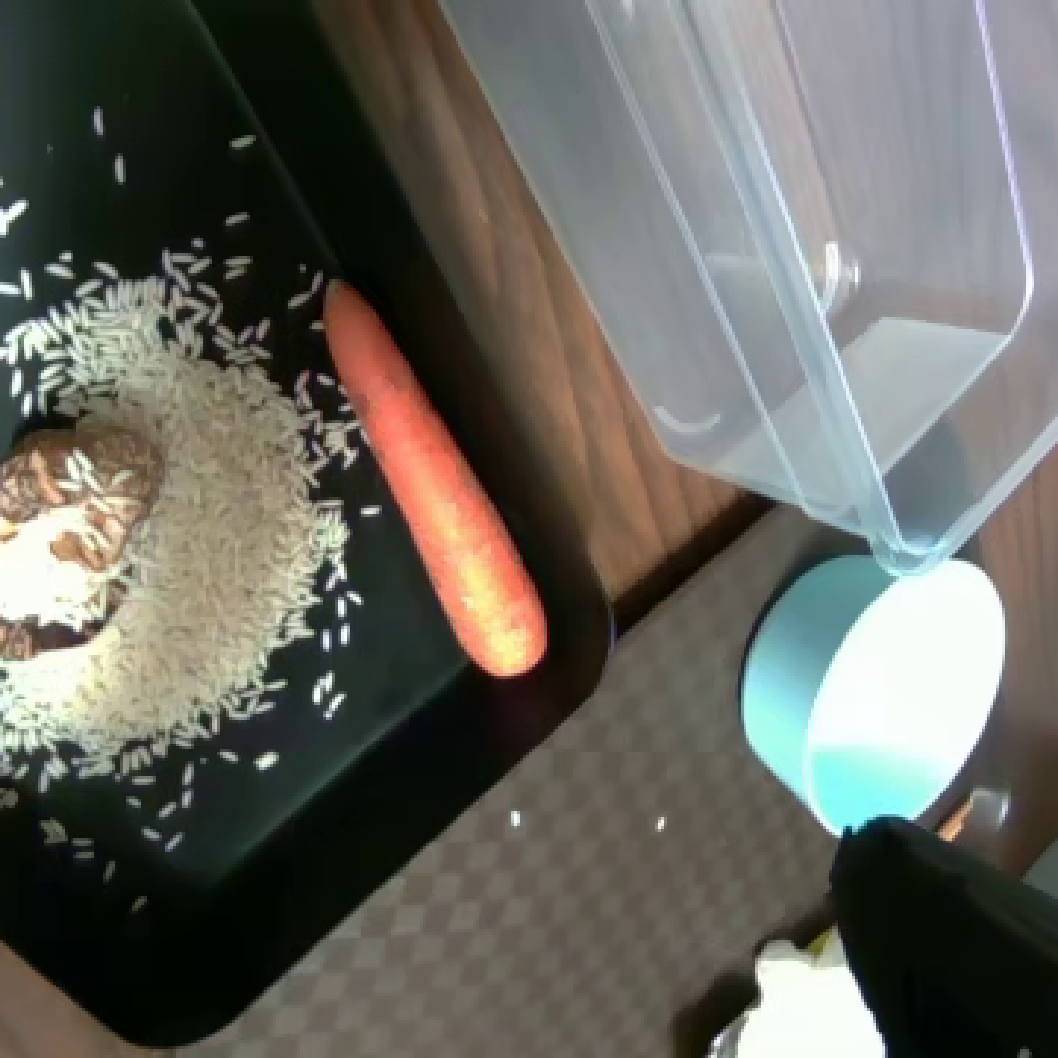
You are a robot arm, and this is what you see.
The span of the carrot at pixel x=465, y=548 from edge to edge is 2.2 cm.
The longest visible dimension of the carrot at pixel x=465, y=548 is 13.2 cm.
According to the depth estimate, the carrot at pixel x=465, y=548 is 28.7 cm from the camera.
